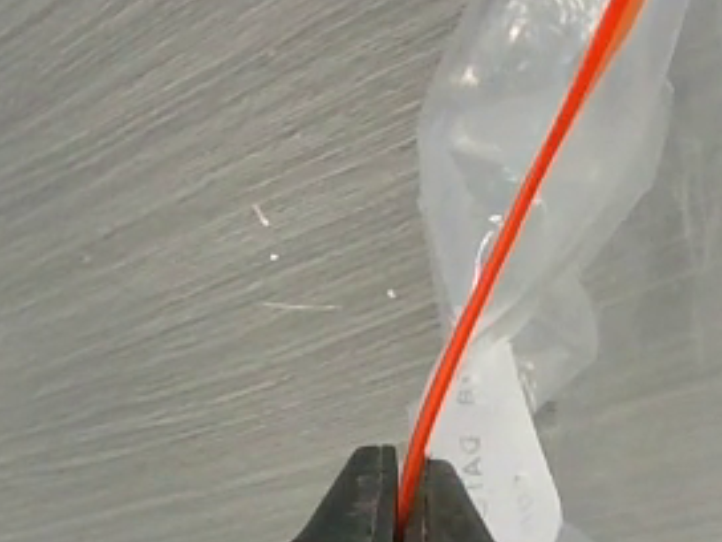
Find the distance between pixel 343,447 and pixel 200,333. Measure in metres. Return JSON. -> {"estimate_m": 0.083}
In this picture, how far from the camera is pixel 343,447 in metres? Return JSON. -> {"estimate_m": 0.407}
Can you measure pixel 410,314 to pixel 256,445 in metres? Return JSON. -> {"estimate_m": 0.093}
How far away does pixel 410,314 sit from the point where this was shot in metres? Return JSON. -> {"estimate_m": 0.388}
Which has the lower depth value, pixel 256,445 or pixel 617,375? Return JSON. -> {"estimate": "pixel 617,375"}
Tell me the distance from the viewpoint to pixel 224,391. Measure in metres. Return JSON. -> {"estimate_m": 0.438}
